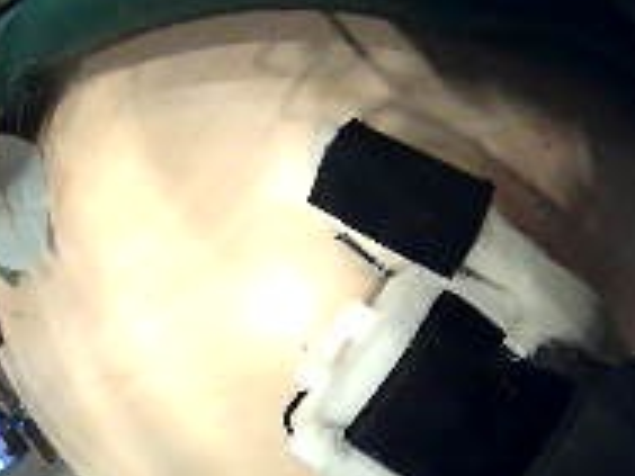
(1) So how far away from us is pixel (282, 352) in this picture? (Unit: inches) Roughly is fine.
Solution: 3 inches
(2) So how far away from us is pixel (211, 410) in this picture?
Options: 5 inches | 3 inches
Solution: 3 inches
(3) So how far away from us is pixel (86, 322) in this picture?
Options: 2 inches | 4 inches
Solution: 4 inches
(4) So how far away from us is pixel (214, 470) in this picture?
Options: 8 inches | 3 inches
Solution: 3 inches
